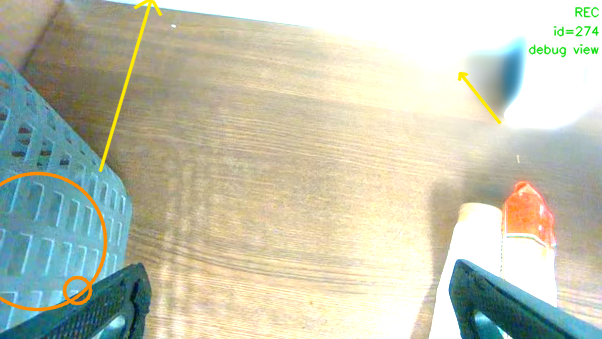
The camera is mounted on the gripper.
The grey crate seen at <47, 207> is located 24.9 centimeters from the end effector's fingertips.
